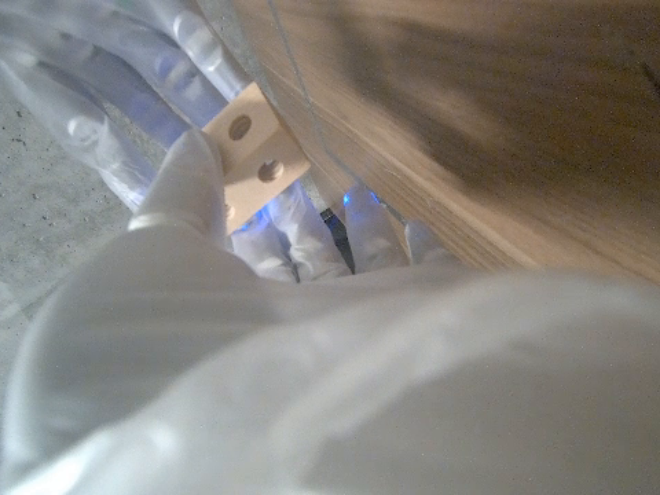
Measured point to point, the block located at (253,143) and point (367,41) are 155 mm apart.
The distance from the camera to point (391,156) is 288 mm.
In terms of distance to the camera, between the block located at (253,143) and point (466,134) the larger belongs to point (466,134).
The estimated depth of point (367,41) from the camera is 221 mm.
